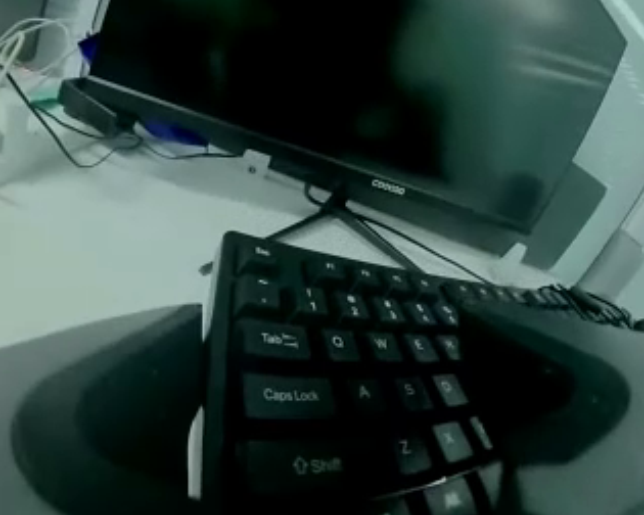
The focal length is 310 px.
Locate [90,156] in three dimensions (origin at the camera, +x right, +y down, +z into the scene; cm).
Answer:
(-27.2, -9.9, 30.2)

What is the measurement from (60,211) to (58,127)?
13.2 cm

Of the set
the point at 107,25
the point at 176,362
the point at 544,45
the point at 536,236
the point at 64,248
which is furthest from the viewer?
the point at 536,236

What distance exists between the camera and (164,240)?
283mm

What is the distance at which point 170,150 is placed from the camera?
0.387 metres

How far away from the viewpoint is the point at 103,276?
0.745ft

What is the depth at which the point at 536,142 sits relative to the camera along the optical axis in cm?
33.7

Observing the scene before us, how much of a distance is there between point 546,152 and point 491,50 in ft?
0.634

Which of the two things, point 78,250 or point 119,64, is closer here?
point 119,64

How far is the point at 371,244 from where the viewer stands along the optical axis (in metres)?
0.432

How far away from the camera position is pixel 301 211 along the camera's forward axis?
0.423m

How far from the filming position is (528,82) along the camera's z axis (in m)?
0.276

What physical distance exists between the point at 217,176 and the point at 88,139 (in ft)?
0.567

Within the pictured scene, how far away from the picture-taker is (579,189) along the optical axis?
19.58 inches

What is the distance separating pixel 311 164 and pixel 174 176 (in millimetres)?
188

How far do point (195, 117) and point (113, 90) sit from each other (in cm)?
7.2

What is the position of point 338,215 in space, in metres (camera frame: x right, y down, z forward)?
(0.022, -0.056, 0.418)

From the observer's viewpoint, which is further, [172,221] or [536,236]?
[536,236]

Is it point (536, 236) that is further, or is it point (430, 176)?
point (536, 236)

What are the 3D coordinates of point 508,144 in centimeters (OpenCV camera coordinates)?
(23.3, -12.9, 32.6)

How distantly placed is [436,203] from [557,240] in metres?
0.435

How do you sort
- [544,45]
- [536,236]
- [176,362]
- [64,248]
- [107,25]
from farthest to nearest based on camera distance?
[536,236] > [544,45] > [64,248] > [107,25] > [176,362]

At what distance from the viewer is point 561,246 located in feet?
1.937
